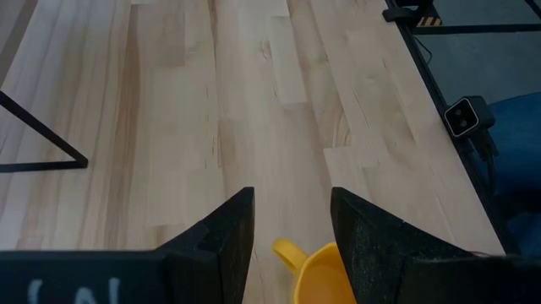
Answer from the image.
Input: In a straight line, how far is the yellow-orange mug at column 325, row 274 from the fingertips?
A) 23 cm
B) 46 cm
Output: A
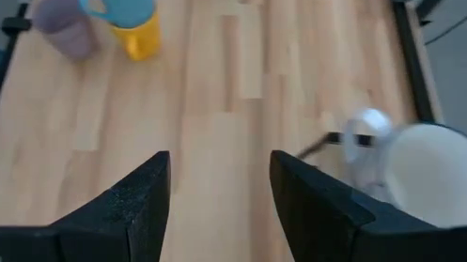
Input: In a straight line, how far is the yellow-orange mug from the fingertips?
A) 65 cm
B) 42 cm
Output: B
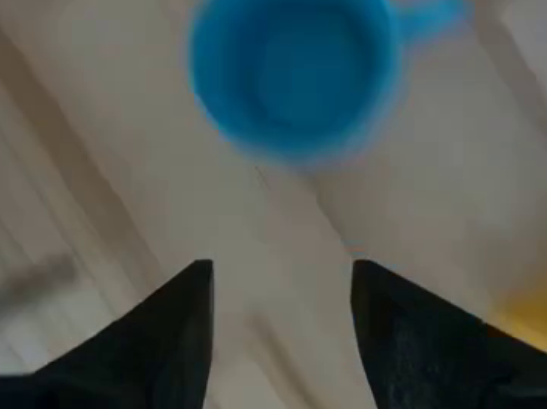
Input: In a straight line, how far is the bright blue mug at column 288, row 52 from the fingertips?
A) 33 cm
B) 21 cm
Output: B
